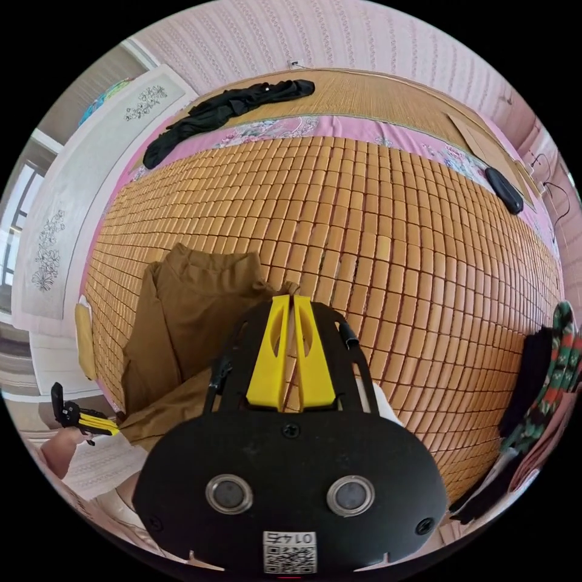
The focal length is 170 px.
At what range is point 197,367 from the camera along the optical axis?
30.1cm

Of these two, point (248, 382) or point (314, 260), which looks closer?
point (248, 382)

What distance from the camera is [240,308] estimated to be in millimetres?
294

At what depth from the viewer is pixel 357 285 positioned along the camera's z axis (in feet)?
0.850

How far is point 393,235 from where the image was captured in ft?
0.838

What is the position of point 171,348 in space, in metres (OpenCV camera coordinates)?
(-0.275, 0.118, 0.317)

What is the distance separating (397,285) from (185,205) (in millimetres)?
538

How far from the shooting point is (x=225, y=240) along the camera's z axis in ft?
1.075

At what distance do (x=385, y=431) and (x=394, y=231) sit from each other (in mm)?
304

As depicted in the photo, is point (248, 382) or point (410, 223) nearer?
point (248, 382)

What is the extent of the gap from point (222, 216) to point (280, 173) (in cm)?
16.3

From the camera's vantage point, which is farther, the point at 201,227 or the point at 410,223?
the point at 201,227

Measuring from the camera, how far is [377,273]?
0.254m

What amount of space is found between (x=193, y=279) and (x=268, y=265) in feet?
0.582

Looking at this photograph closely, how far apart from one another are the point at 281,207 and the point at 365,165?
0.684ft

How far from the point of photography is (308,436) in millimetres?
42

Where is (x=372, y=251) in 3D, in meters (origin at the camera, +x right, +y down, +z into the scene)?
(0.132, -0.075, 0.259)

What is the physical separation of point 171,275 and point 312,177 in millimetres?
392

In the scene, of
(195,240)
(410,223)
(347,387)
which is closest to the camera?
(347,387)

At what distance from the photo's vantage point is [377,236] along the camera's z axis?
26.1 centimetres

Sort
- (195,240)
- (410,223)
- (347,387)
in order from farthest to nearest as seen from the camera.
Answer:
1. (195,240)
2. (410,223)
3. (347,387)

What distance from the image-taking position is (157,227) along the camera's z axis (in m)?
0.393

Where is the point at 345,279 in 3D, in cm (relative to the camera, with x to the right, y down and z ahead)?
(8.4, -2.8, 26.5)
